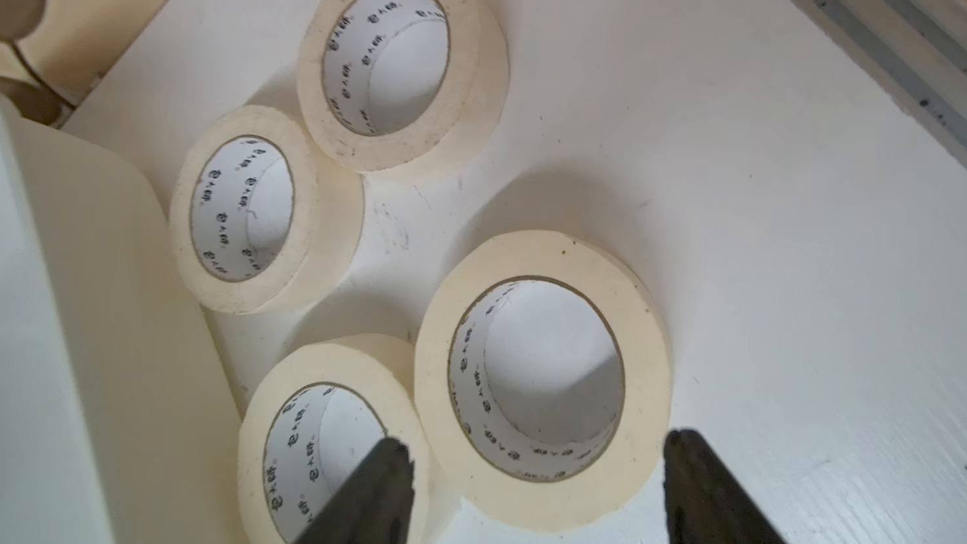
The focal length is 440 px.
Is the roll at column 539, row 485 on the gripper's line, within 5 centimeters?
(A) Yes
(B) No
B

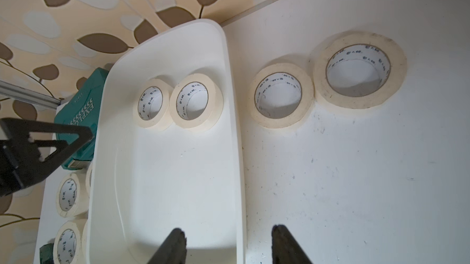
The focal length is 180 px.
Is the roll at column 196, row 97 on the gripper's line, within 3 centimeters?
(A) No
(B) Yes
A

